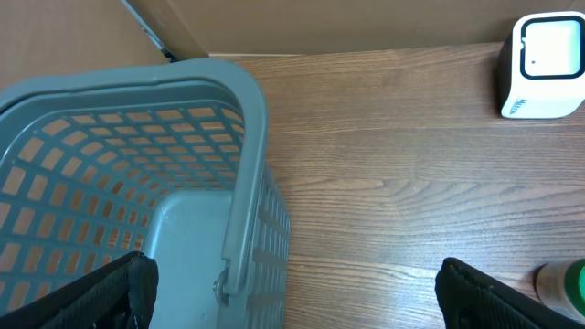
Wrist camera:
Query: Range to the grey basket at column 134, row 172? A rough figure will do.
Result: Around 0.42 m.
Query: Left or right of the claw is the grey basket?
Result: Easy: left.
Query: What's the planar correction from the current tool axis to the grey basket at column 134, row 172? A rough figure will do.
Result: The gripper should go 0.22 m left and 0.12 m down.
